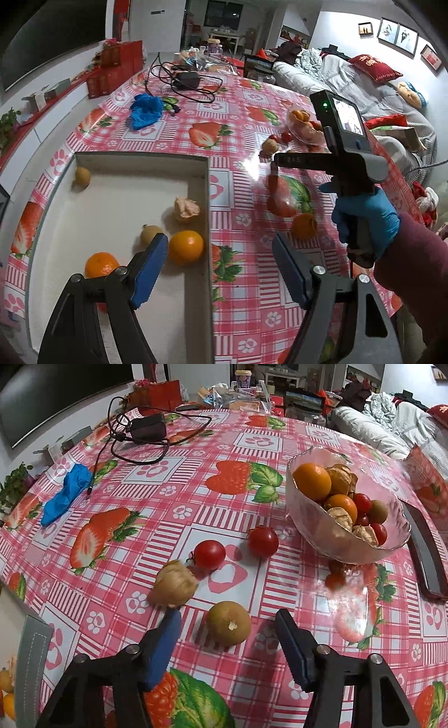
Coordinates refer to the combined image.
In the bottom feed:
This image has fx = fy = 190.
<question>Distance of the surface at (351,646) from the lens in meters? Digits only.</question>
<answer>0.100</answer>
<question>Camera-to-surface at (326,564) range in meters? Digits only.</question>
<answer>0.141</answer>
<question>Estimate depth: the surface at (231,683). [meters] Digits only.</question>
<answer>0.093</answer>
